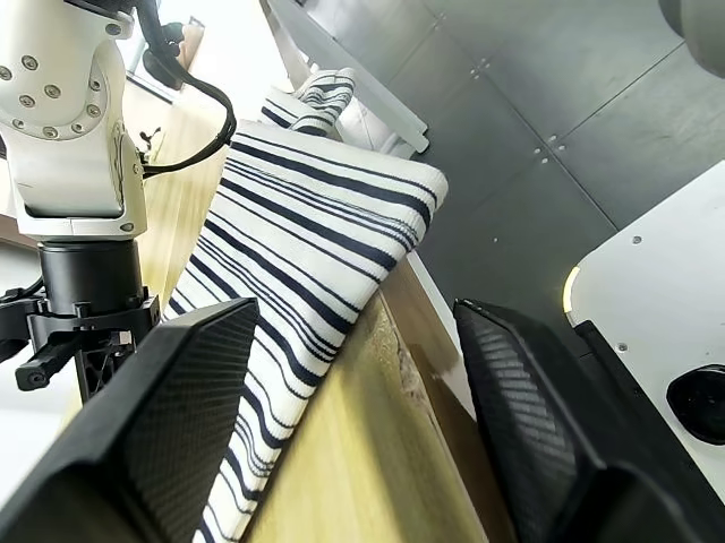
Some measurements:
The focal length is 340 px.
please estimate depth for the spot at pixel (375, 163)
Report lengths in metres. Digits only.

0.131

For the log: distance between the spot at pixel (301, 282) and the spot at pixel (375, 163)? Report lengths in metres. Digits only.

0.055

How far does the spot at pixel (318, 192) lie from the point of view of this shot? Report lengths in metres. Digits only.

0.148

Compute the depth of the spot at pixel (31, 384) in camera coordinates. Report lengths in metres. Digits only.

0.158

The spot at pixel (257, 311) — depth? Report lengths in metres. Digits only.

0.104

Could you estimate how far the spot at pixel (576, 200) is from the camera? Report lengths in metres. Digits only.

0.739

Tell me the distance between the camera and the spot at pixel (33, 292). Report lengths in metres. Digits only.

0.202

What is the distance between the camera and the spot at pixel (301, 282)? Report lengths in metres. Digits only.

0.139

